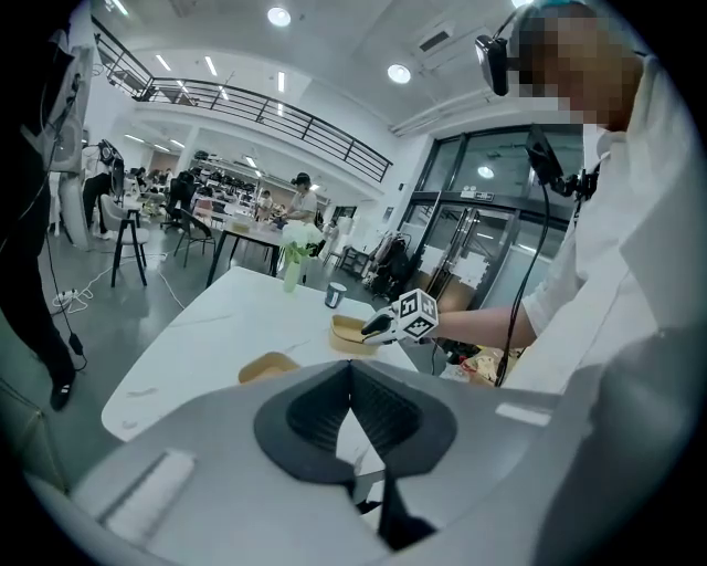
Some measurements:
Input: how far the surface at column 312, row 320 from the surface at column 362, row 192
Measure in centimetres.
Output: Roughly 456 centimeters.
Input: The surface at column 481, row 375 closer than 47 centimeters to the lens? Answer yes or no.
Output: no
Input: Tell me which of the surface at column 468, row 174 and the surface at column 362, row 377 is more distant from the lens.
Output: It would be the surface at column 468, row 174.
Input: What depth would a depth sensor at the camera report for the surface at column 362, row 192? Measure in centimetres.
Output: Maybe 431 centimeters.
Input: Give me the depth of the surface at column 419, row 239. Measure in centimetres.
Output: I'd say 345 centimeters.
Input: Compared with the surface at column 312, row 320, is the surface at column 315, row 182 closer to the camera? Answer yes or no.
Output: no
